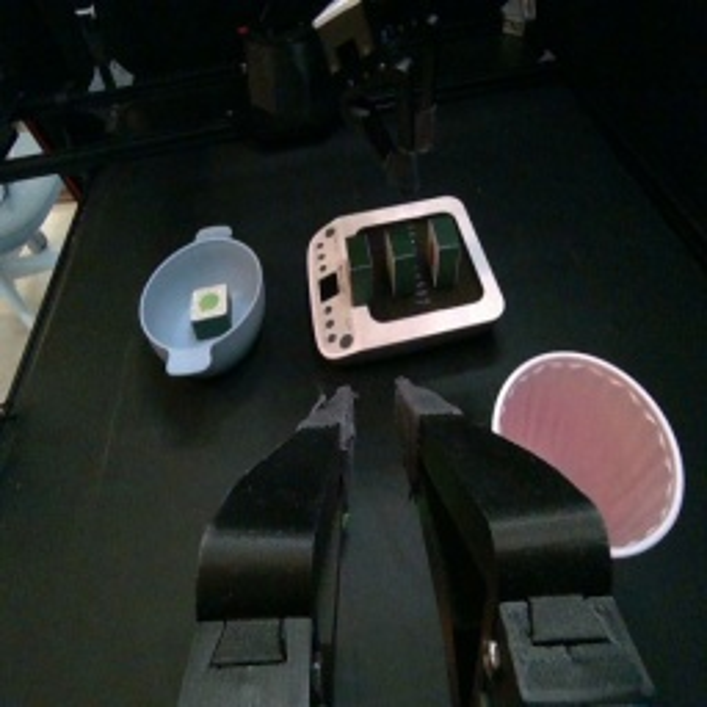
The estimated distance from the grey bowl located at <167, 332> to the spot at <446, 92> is 0.500 m.
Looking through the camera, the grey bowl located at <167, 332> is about 0.449 m away.
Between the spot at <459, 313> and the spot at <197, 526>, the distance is 0.274 m.
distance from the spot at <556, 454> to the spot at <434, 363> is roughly 0.139 m
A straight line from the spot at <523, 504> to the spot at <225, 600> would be 0.046 m long.
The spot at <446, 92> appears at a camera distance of 0.677 m.
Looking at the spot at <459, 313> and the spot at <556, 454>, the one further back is the spot at <459, 313>.
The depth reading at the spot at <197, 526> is 0.359 m.
